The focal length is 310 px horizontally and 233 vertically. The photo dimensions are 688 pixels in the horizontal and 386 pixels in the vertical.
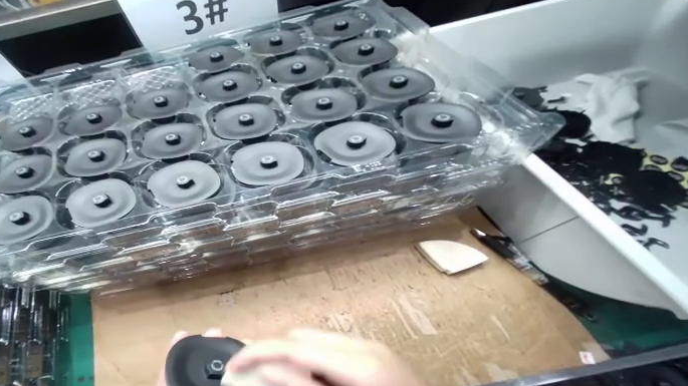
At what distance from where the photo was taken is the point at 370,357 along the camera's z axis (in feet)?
0.490

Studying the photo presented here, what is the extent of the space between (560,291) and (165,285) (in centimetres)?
42.7

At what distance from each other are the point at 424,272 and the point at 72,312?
42.3cm

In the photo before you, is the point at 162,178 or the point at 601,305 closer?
the point at 162,178

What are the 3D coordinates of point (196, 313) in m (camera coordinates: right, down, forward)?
(-0.161, 0.181, 0.302)

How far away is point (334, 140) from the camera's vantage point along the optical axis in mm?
288

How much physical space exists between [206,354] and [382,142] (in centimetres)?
25.5

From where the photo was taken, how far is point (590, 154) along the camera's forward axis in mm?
518

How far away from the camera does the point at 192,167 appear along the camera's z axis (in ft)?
0.831

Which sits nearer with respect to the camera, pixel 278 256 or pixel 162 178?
pixel 162 178

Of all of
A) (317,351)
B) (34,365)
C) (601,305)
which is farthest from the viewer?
(601,305)

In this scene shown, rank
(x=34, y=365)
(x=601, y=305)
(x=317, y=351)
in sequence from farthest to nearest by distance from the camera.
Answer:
(x=601, y=305) → (x=34, y=365) → (x=317, y=351)

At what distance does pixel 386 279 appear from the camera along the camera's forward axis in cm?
37.0

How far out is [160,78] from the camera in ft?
1.184

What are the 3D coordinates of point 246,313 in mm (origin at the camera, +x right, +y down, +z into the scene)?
(-104, 178, 314)

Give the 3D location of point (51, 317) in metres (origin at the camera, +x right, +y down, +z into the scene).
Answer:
(-0.323, 0.182, 0.248)

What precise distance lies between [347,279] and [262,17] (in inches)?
20.11

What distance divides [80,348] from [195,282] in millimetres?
166

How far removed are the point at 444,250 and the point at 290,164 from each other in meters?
0.228

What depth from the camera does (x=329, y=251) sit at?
14.99 inches

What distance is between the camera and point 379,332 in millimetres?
330

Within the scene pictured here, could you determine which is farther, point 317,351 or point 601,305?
point 601,305

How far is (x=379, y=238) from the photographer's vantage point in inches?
15.85
